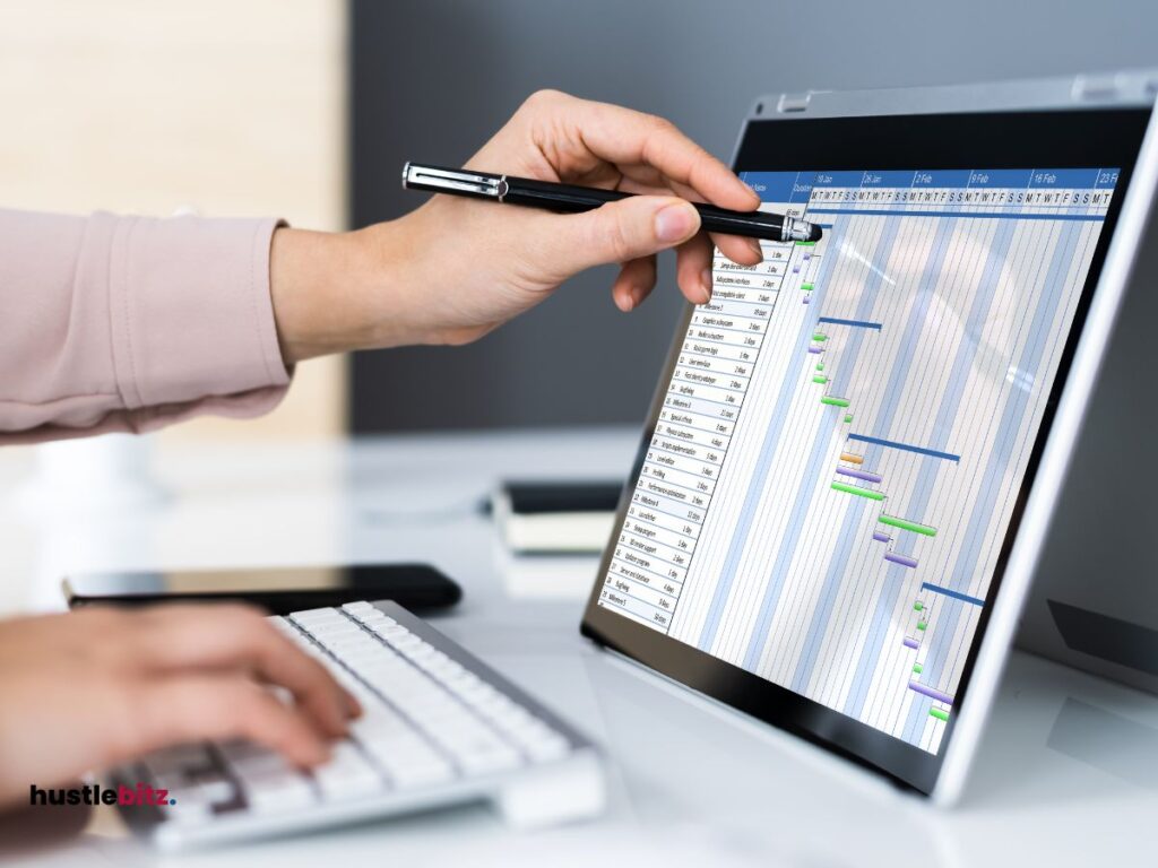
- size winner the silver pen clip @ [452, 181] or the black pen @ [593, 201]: The black pen.
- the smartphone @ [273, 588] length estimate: 15.1 centimeters.
